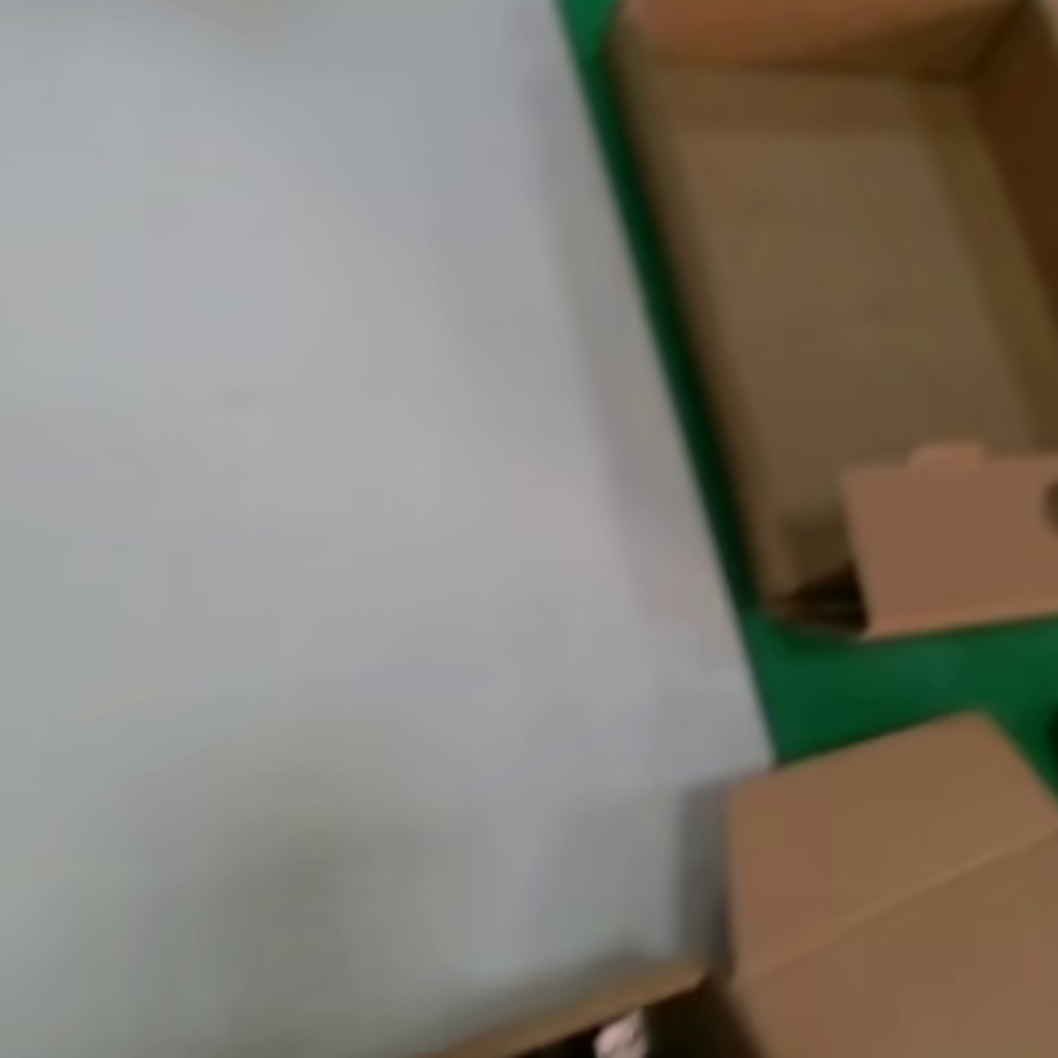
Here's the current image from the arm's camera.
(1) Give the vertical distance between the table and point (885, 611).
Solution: It's 5.1 cm up.
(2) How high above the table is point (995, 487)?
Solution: It's 5.2 cm up.
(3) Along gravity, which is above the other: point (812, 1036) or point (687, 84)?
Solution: It's point (812, 1036).
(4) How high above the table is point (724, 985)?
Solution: Its height is 5.1 cm.
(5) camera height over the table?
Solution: The camera is at 31.9 cm.
